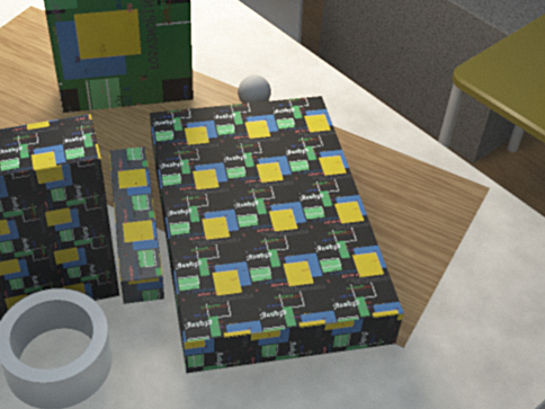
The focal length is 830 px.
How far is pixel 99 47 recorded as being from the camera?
0.970 meters

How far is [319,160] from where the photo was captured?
0.917 m

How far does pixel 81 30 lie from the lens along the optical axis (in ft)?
3.108

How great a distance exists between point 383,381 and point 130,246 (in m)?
0.284

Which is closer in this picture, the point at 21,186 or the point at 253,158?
the point at 21,186

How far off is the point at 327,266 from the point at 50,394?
0.942 ft

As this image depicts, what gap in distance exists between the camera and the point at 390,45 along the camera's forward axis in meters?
2.389

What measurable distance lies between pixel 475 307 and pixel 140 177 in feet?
1.255

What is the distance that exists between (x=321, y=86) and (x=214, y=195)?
0.955ft

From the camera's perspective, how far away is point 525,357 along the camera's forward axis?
821mm

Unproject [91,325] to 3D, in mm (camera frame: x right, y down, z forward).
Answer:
(-171, 114, 778)

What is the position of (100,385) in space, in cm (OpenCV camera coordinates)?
(-16.1, 17.0, 77.2)

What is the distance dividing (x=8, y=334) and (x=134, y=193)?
0.699 feet

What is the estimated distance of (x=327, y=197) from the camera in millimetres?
880

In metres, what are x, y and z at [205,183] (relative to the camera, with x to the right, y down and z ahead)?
(-0.072, -0.023, 0.885)

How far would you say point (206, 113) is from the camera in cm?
96.2

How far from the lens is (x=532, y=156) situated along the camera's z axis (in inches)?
94.35

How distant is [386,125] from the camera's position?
1.044 meters

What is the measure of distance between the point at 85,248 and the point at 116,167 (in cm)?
16.3
